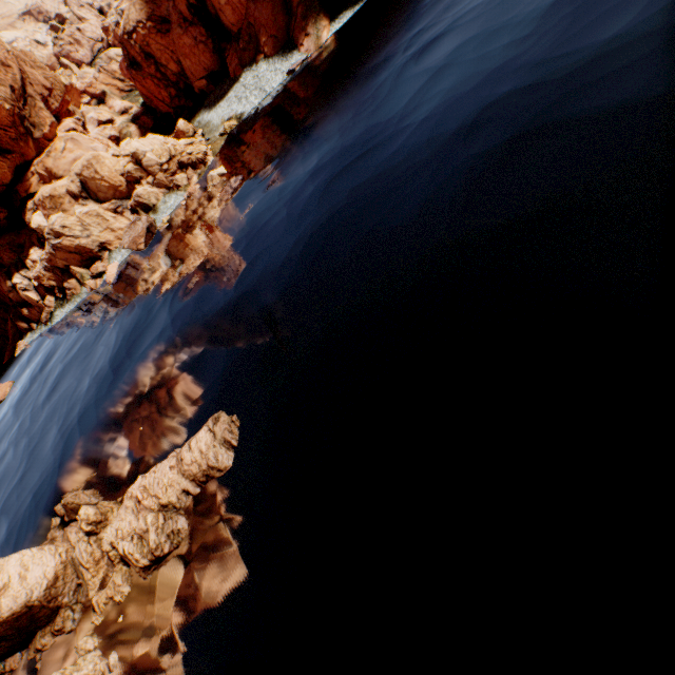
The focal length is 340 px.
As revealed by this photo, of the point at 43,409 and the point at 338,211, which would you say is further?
the point at 43,409

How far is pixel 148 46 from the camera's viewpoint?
169 feet

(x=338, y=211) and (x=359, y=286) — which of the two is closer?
(x=359, y=286)

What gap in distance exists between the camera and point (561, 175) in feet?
30.1

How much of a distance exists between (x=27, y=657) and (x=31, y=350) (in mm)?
41677

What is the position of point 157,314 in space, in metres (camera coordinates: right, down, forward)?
(-11.81, -1.49, 22.16)

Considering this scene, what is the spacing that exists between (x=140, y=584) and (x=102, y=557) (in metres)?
2.60

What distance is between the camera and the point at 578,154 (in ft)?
30.3

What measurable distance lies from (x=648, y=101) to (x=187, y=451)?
16826mm

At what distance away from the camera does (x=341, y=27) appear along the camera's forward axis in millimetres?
34375

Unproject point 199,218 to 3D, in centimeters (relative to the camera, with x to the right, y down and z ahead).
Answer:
(-1148, -990, 2816)

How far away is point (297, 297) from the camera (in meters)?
13.6

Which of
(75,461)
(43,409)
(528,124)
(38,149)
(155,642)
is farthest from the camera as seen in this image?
(38,149)

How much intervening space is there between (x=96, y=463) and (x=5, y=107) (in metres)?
45.2

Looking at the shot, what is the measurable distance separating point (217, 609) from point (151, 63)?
236 ft

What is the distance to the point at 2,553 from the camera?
17.2 metres

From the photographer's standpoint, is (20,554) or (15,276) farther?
(15,276)

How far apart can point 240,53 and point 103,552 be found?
5341cm

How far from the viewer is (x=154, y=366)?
1814cm

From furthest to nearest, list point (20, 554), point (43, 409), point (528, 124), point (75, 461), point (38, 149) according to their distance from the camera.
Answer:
point (38, 149)
point (43, 409)
point (75, 461)
point (20, 554)
point (528, 124)

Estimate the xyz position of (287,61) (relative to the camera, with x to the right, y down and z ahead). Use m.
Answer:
(-5.66, -31.18, 38.16)

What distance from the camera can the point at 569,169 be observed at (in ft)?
30.0

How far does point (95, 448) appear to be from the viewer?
17250 millimetres
